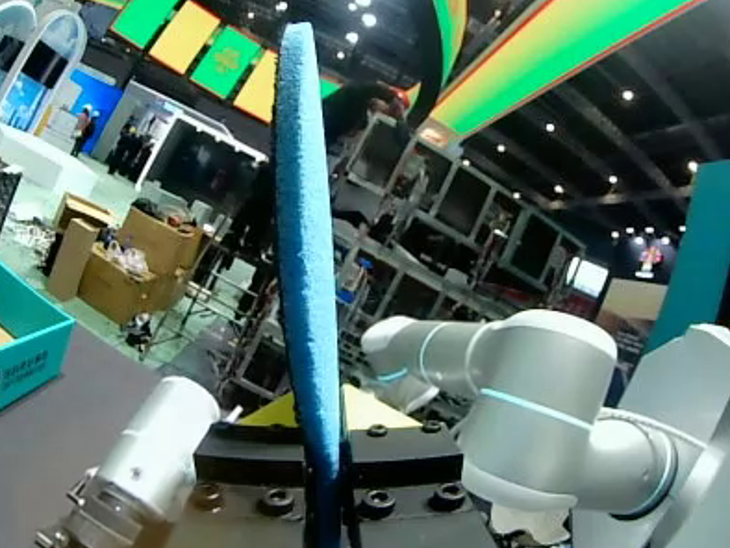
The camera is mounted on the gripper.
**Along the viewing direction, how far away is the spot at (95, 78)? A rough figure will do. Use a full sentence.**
The spot at (95, 78) lies at roughly 4.9 m from the camera.

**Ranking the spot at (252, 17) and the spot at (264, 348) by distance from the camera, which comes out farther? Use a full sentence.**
Ranking the spot at (252, 17) and the spot at (264, 348) by depth, the farther comes out as the spot at (252, 17).

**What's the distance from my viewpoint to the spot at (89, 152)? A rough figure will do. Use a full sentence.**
The spot at (89, 152) appears at a camera distance of 5.4 m.

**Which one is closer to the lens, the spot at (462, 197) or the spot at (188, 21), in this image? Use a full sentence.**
Measured from the camera, the closer of the spot at (462, 197) and the spot at (188, 21) is the spot at (462, 197).

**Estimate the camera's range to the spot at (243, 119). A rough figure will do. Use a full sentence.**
The camera sees the spot at (243, 119) at a depth of 6.2 m.

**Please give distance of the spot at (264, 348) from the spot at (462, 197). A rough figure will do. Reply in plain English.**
Straight-line distance, the spot at (264, 348) to the spot at (462, 197): 1.7 m.

